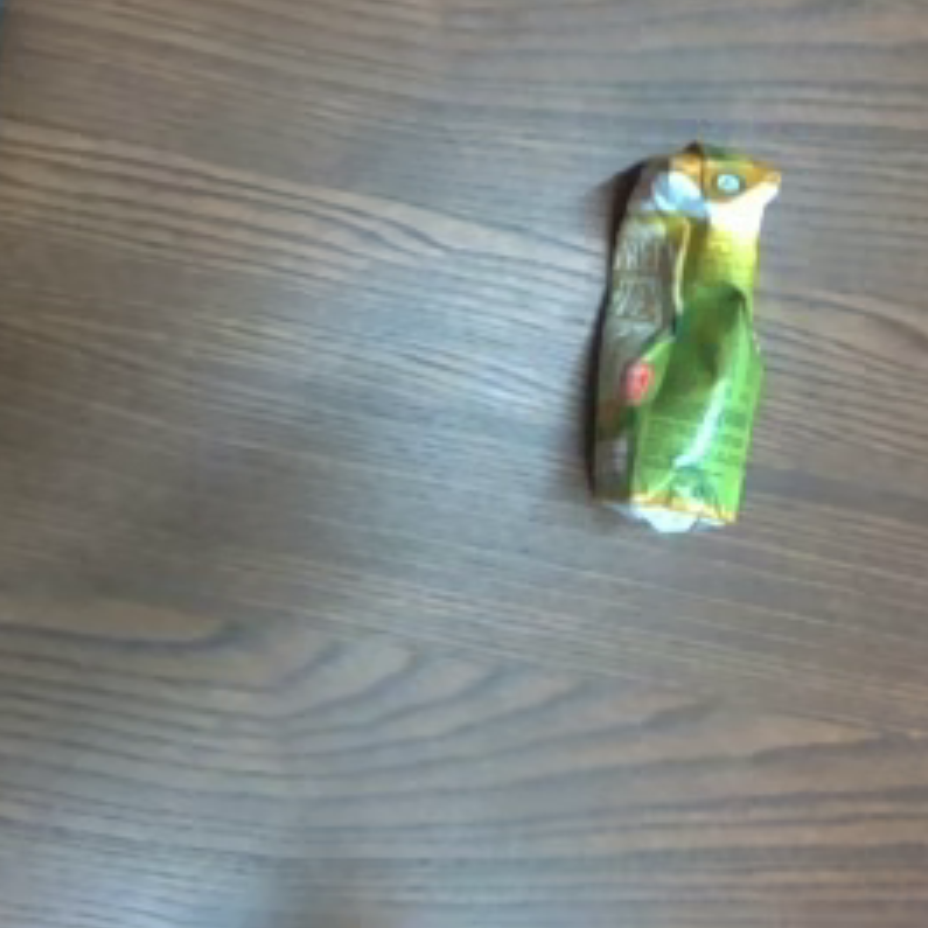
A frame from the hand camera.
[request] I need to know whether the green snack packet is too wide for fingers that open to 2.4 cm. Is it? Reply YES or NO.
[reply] YES
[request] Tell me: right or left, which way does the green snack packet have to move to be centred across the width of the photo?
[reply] left
